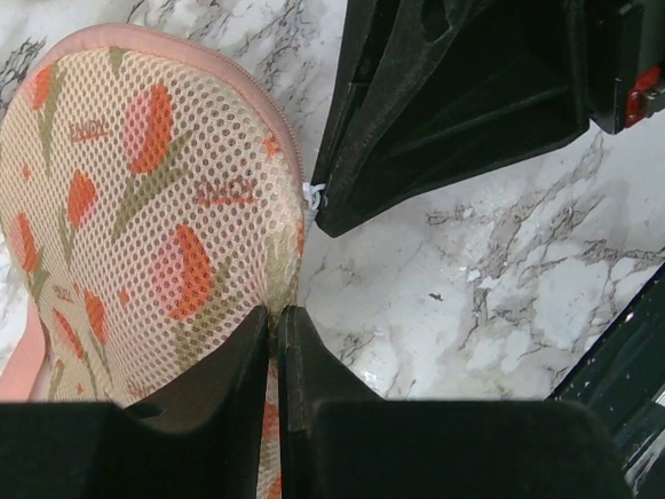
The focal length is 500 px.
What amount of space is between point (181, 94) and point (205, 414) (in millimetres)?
104

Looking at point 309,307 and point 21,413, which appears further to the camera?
point 309,307

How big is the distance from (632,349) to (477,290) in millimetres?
102

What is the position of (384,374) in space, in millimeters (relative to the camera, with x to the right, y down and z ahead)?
(31, 76, 303)

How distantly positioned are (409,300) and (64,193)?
200mm

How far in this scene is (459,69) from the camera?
124 millimetres

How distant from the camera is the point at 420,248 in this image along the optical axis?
0.996 ft

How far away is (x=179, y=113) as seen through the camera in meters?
0.14

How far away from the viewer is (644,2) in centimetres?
9.8

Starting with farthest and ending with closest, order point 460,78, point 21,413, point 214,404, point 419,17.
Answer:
1. point 460,78
2. point 419,17
3. point 214,404
4. point 21,413

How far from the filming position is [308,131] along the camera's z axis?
0.30 meters

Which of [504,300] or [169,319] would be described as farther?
[504,300]

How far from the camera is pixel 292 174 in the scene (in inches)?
5.50

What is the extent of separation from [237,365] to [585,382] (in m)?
0.28

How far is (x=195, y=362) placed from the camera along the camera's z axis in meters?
0.16

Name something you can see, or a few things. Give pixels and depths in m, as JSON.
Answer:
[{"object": "peach laundry bag", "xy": [143, 203], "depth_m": 0.153}]

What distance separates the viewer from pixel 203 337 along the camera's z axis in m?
0.15

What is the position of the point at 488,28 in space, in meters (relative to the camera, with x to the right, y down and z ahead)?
(0.036, -0.051, 0.117)
